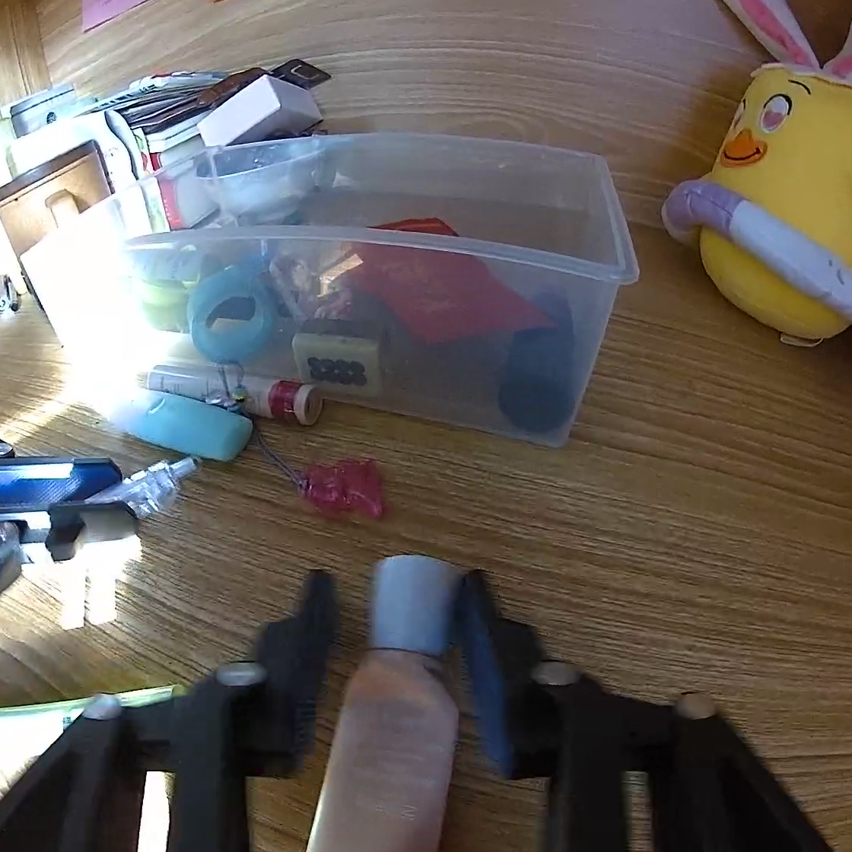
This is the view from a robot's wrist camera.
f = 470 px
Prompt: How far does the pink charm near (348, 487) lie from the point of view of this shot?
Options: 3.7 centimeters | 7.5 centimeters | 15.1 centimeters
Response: 15.1 centimeters

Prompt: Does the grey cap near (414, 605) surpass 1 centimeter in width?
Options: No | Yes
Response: Yes

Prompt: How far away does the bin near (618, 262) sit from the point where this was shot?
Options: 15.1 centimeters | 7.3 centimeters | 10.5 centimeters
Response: 10.5 centimeters

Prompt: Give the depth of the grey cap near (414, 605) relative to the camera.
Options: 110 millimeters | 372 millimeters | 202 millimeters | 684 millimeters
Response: 110 millimeters

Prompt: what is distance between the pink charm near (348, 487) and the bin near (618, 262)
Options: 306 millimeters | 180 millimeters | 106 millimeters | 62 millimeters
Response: 106 millimeters

